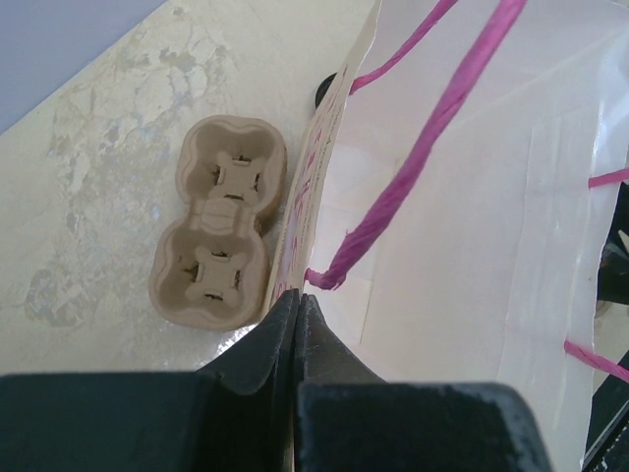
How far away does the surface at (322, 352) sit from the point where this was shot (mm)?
88 millimeters
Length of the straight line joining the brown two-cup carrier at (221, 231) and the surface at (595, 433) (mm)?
455 millimeters
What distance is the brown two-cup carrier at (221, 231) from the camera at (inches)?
14.6 inches
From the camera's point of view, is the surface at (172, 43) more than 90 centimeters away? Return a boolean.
false
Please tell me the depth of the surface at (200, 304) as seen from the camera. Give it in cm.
37.2 centimeters
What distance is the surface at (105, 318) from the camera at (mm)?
421 millimeters
